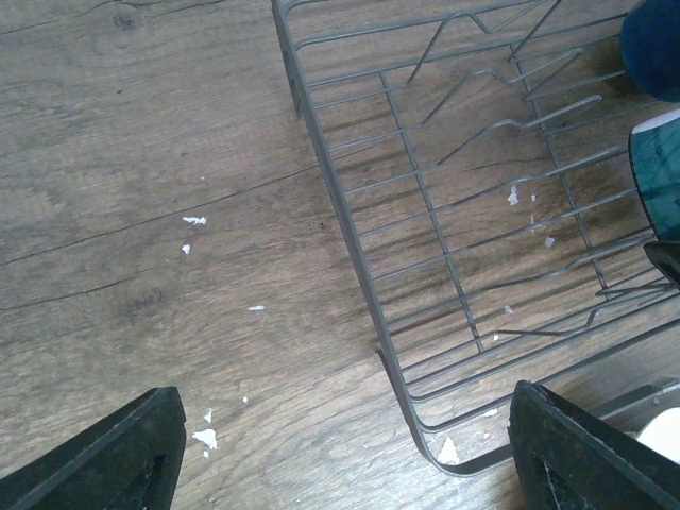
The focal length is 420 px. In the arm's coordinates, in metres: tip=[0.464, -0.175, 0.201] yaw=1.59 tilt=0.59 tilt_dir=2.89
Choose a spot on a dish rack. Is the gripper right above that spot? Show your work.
Dish rack: at (469, 124)
Where the gripper would land: (296, 347)
Gap right in the image ≈ 0.130 m
Gap up in the image ≈ 0.166 m
Image right, in the arm's axes = (cos(yaw), sin(yaw)) = (cos(1.59), sin(1.59)) = (-0.019, 1.000)
Image up, in the arm's axes = (-sin(yaw), cos(yaw)) = (-1.000, -0.019)
Move = gap right · image right + gap up · image up = 0.130 · (-0.019, 1.000) + 0.166 · (-1.000, -0.019) = (-0.168, 0.127) m
Target = tip + move = (0.464, -0.175) + (-0.168, 0.127) = (0.296, -0.048) m
Distance to move = √((-0.168)² + 0.127²) = 0.211 m
Lined up (within 0.02 m)? 0.211 ≥ 0.02, so no
